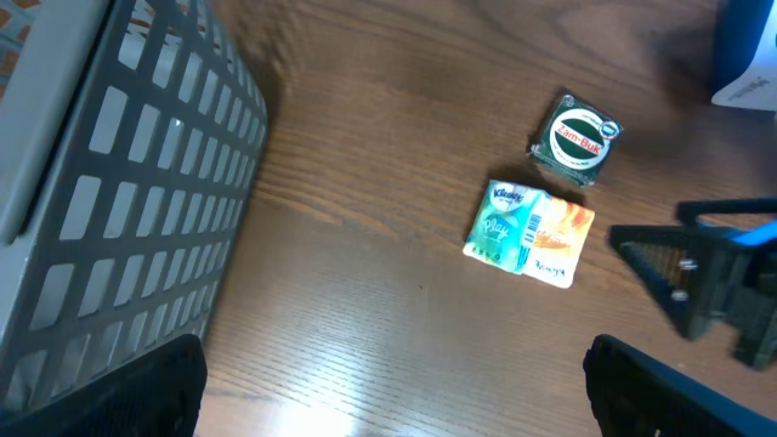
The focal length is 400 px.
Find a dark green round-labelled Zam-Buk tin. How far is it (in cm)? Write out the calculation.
Pixel: (578, 135)
Edges: (557, 173), (593, 108)
Apparent span = √((593 − 557)² + (173 − 108)²) = 74 px
Actual span ≈ 6.7 cm
Depth = focal length × actual span / apparent span = 400 × 6.7 / 74 = 36.2 cm
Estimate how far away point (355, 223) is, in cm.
38.3
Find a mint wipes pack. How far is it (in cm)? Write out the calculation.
Pixel: (503, 234)
Edges: (491, 264), (521, 185)
Apparent span = √((521 − 491)² + (264 − 185)²) = 85 px
Actual span ≈ 7.3 cm
Depth = focal length × actual span / apparent span = 400 × 7.3 / 85 = 34.4 cm
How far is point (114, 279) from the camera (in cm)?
19.1
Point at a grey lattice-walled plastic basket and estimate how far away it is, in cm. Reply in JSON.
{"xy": [134, 113], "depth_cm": 17.0}
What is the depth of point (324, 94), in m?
0.39
